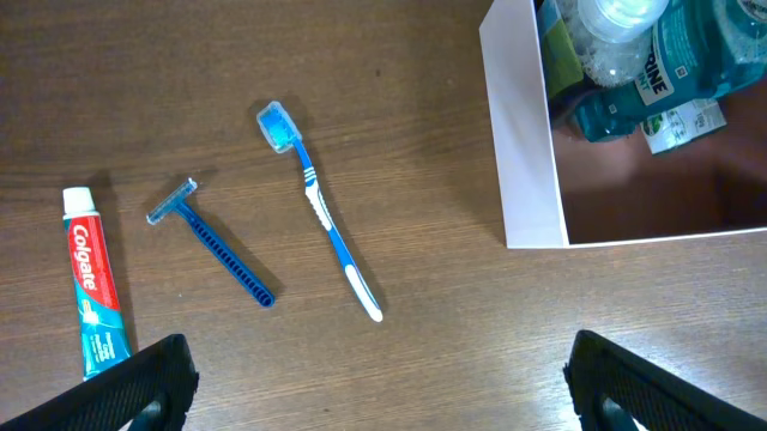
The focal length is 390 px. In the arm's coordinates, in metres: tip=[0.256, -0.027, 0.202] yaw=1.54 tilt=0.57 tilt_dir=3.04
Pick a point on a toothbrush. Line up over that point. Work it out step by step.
Toothbrush: pixel (276, 123)
Where the gripper would land: (371, 289)
Offset right in the image ≈ -0.076 m
Offset up in the image ≈ 0.127 m
Image right, in the arm's axes = (cos(yaw), sin(yaw)) = (cos(1.54), sin(1.54)) = (0.031, 1.000)
Image up, in the arm's axes = (-sin(yaw), cos(yaw)) = (-1.000, 0.031)
Move = offset right × image right + offset up × image up = -0.076 × (0.031, 1.000) + 0.127 × (-1.000, 0.031) = (-0.129, -0.072) m
Target = tip + move = (0.256, -0.027) + (-0.129, -0.072) = (0.127, -0.099) m
Distance to move = √((-0.129)² + (-0.072)²) = 0.148 m
Already lined up (within 0.02 m)? 0.148 ≥ 0.02, so no
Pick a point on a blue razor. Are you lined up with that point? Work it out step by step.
Blue razor: pixel (174, 204)
Where the gripper would land: (371, 289)
Offset right in the image ≈ -0.151 m
Offset up in the image ≈ 0.062 m
Image right, in the arm's axes = (cos(yaw), sin(yaw)) = (cos(1.54), sin(1.54)) = (0.031, 1.000)
Image up, in the arm's axes = (-sin(yaw), cos(yaw)) = (-1.000, 0.031)
Move = offset right × image right + offset up × image up = -0.151 × (0.031, 1.000) + 0.062 × (-1.000, 0.031) = (-0.067, -0.149) m
Target = tip + move = (0.256, -0.027) + (-0.067, -0.149) = (0.189, -0.176) m
Distance to move = √((-0.067)² + (-0.149)²) = 0.163 m
Lined up (within 0.02 m)? 0.163 ≥ 0.02, so no
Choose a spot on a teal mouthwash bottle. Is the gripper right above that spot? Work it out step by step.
Teal mouthwash bottle: pixel (707, 61)
Where the gripper would land: (371, 289)
Offset right in the image ≈ 0.178 m
Offset up in the image ≈ 0.131 m
Image right, in the arm's axes = (cos(yaw), sin(yaw)) = (cos(1.54), sin(1.54)) = (0.031, 1.000)
Image up, in the arm's axes = (-sin(yaw), cos(yaw)) = (-1.000, 0.031)
Move = offset right × image right + offset up × image up = 0.178 × (0.031, 1.000) + 0.131 × (-1.000, 0.031) = (-0.125, 0.182) m
Target = tip + move = (0.256, -0.027) + (-0.125, 0.182) = (0.131, 0.155) m
Distance to move = √((-0.125)² + 0.182²) = 0.221 m
Lined up (within 0.02 m)? 0.221 ≥ 0.02, so no
